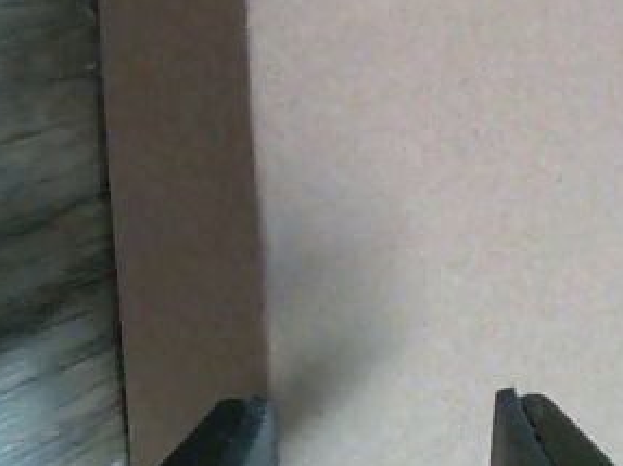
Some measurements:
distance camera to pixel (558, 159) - 13.3 cm
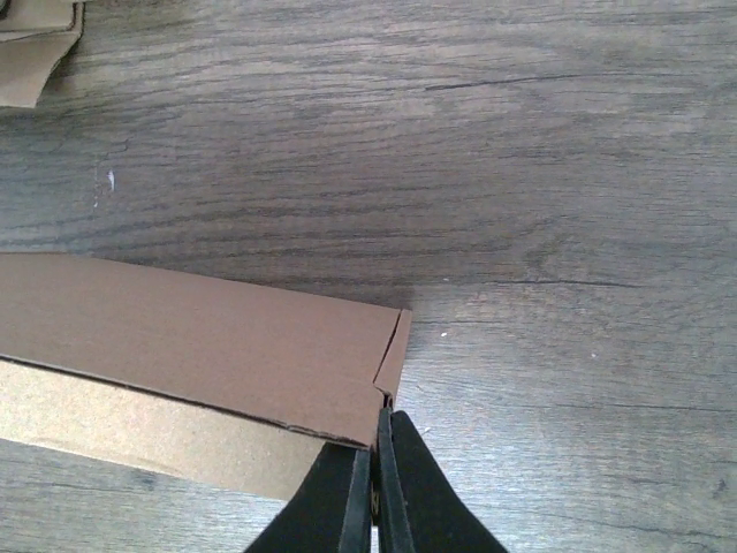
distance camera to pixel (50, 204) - 27.0 cm
